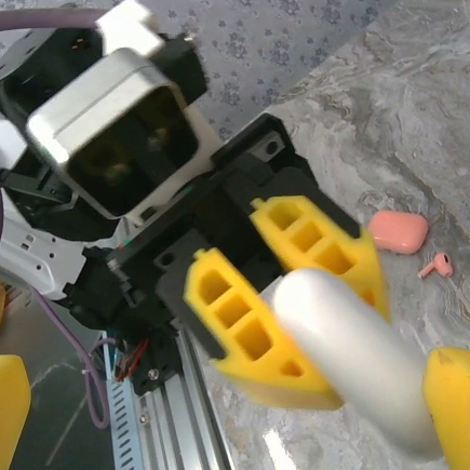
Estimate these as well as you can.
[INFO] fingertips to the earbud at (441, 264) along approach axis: 26 cm
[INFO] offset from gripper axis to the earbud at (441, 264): right: 20 cm; down: 14 cm
